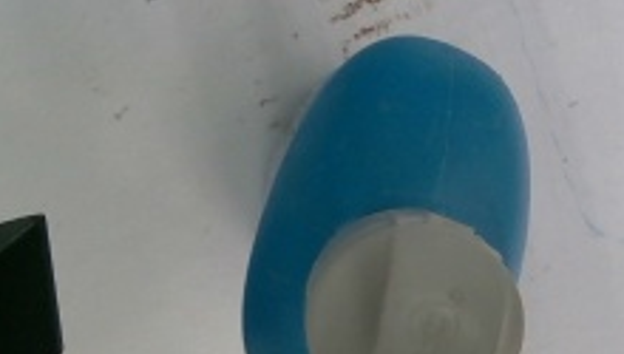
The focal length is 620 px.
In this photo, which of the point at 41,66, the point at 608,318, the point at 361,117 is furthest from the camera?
the point at 608,318

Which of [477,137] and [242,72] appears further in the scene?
[242,72]

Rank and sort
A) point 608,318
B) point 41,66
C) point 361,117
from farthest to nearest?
1. point 608,318
2. point 41,66
3. point 361,117

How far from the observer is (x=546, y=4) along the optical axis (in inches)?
10.93

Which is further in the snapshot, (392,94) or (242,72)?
(242,72)

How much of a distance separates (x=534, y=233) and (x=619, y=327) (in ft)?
0.21

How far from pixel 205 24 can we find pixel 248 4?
0.067ft

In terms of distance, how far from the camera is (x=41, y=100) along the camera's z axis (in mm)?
269

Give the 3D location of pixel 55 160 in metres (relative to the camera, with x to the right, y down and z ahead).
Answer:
(-0.114, -0.007, 0.272)

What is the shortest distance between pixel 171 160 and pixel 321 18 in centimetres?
9.1

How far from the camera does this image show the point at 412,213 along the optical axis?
0.10 m

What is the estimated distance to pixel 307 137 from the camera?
0.13 meters

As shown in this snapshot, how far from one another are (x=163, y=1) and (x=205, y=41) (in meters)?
0.03

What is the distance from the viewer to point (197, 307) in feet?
0.92

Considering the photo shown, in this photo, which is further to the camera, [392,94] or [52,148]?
[52,148]

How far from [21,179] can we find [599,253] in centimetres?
26.7

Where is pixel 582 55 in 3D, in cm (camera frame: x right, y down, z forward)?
(12.1, -5.4, 28.0)

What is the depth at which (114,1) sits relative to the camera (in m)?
0.27

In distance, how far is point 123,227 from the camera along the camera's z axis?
0.905 ft

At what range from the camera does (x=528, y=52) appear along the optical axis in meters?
0.28

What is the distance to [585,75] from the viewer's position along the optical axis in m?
0.28

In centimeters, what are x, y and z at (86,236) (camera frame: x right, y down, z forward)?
(-10.2, 2.7, 27.5)

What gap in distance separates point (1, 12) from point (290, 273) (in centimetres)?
21.8
